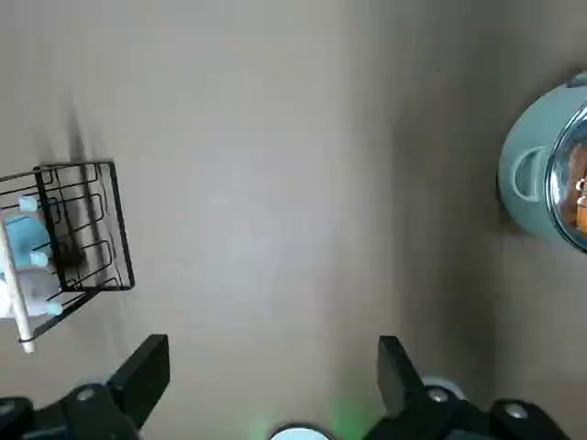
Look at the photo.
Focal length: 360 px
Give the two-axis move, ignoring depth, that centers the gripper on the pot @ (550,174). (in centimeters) Right: 32.0cm / up: 7.7cm.
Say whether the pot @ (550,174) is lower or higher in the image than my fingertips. Higher.
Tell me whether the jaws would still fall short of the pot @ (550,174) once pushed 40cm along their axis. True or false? False.
